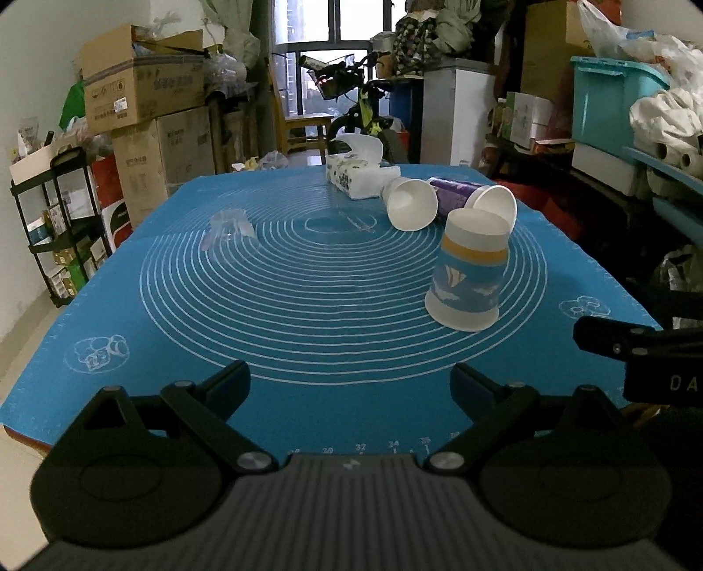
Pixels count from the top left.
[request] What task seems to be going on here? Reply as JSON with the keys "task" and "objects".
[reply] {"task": "handling or stacking cups on a table", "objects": ["cups"]}
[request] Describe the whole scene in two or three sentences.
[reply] A black gripper faces a table covered in a blue mat printed with white concentric rings. Paper cups, a pack of tissues and a clear plastic item rest on it. The cluttered room behind holds cardboard boxes, a small black shelf, a wooden chair and a bike near a bright window.
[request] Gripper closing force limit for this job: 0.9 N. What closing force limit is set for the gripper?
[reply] The gripper's closing force limit is 0.9 N.
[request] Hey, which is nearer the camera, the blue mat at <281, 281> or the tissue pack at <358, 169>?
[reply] the blue mat
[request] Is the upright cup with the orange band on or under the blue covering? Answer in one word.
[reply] On
